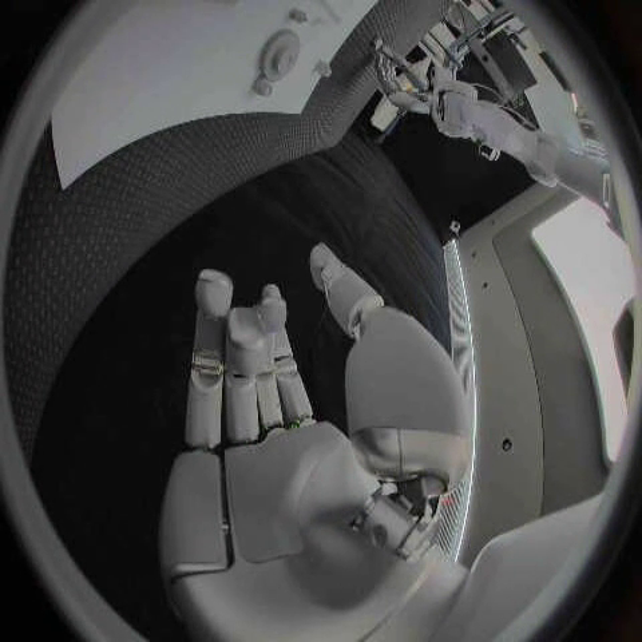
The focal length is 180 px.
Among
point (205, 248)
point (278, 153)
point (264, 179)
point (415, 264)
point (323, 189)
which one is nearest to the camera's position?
point (278, 153)

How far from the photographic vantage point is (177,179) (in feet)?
0.530

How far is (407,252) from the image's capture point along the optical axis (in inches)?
56.66

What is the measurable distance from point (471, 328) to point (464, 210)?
1.514 m

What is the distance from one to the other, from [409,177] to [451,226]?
912 millimetres

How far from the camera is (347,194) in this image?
3.649 feet

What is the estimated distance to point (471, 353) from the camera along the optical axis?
136.0cm

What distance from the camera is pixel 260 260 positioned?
0.684 metres

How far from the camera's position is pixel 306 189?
913mm

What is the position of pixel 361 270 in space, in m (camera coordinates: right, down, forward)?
(0.264, -0.230, 1.010)

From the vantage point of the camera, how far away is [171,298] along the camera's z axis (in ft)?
1.412

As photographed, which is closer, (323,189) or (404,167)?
(323,189)

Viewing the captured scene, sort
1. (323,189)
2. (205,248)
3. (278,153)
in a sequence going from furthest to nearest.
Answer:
(323,189), (205,248), (278,153)

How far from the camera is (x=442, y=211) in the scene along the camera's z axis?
2.096 metres

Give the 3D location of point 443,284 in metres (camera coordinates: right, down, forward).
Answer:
(1.605, -0.367, 1.931)

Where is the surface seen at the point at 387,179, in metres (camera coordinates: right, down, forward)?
(0.746, -1.182, 1.594)

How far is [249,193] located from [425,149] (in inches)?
91.14

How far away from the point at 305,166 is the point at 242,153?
2.921 feet

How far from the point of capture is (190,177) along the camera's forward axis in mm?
180

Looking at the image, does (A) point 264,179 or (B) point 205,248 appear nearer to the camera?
(B) point 205,248

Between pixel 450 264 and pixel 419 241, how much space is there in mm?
969

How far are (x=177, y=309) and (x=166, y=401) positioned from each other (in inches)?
8.42

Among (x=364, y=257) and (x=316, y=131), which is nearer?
(x=316, y=131)
